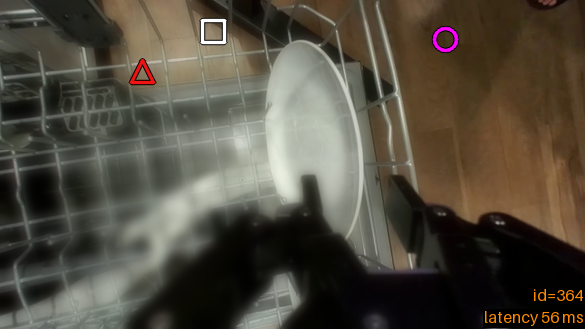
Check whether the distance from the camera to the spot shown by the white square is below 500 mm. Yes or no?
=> no
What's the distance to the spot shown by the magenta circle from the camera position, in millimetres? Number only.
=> 1121
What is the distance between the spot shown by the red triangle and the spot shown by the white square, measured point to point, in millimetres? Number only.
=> 239
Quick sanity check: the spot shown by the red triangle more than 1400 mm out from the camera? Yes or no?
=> no
